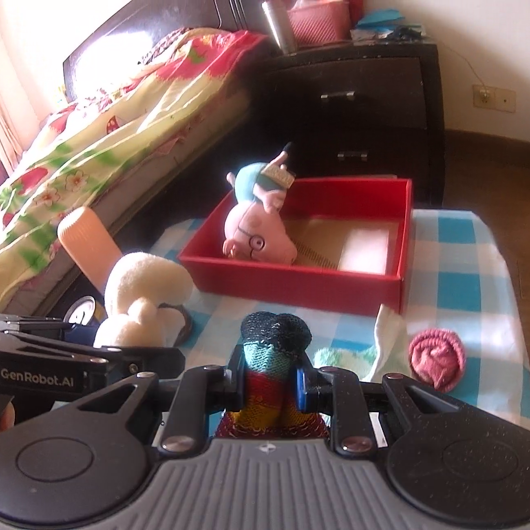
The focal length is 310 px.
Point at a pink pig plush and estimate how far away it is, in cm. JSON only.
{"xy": [256, 234], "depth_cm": 39.2}
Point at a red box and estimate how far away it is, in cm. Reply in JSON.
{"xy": [329, 197], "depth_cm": 44.4}
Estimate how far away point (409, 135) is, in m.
0.675
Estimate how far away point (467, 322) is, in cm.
28.0
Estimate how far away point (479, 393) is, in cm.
22.8
